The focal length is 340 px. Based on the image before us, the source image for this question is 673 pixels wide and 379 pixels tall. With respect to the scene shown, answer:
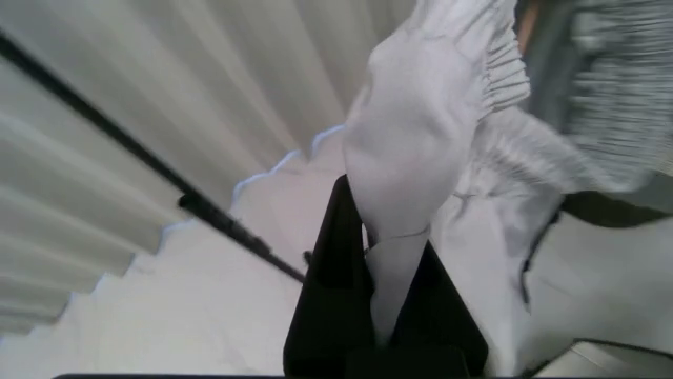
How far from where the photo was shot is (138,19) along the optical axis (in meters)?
0.900

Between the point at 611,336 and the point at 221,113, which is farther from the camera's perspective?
the point at 221,113

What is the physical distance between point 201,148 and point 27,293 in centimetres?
88.5

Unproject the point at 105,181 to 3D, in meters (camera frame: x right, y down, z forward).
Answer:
(-0.808, -0.030, 1.198)

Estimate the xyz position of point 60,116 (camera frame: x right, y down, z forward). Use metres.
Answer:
(-0.786, -0.212, 0.971)

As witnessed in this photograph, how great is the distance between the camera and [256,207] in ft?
4.727

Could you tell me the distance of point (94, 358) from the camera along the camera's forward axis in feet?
4.280

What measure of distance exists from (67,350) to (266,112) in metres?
1.241

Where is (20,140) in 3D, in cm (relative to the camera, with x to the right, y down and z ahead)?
(-89.7, -14.2, 96.7)

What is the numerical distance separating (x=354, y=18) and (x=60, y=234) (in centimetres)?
128.9

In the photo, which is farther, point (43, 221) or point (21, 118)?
point (43, 221)

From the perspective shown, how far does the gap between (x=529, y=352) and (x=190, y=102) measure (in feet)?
4.154

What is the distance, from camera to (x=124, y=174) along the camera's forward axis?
121.0 cm

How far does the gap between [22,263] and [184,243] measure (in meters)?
0.537

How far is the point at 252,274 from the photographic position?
1287mm

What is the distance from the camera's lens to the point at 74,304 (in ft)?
4.783

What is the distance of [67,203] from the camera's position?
1157 millimetres

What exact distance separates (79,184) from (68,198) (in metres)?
0.056

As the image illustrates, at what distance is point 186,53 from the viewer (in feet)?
3.340

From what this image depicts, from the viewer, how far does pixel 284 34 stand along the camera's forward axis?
111.9cm
